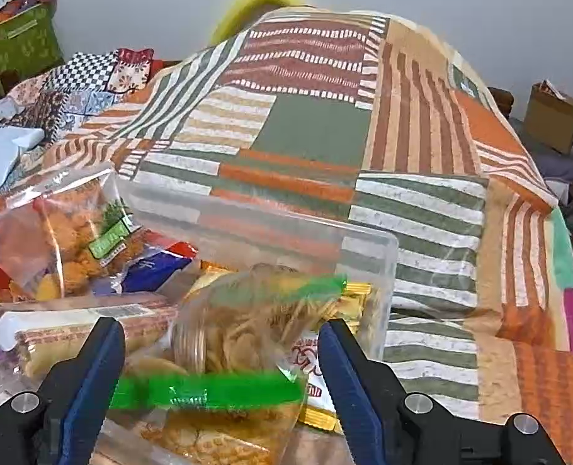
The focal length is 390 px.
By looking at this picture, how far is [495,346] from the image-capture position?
238mm

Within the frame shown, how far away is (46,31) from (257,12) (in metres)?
0.947

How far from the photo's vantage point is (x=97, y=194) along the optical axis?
8.86 inches

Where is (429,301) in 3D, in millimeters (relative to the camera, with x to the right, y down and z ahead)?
(113, 52, 288)

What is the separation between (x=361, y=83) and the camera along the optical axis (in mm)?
448

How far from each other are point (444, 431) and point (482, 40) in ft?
5.110

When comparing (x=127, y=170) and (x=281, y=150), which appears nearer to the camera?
(x=127, y=170)

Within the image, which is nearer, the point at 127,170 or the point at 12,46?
the point at 127,170

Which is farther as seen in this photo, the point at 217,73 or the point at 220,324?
the point at 217,73

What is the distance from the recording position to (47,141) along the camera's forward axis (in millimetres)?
820

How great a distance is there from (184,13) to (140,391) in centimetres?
156.3

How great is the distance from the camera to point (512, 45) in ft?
3.909

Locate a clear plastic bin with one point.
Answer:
(381, 256)

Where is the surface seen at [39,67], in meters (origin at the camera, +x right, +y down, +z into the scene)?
(-1.036, -0.733, 1.323)

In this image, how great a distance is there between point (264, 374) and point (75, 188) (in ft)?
0.567

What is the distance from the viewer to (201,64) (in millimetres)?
509

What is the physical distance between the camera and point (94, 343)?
9.1cm

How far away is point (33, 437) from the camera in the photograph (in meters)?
0.058
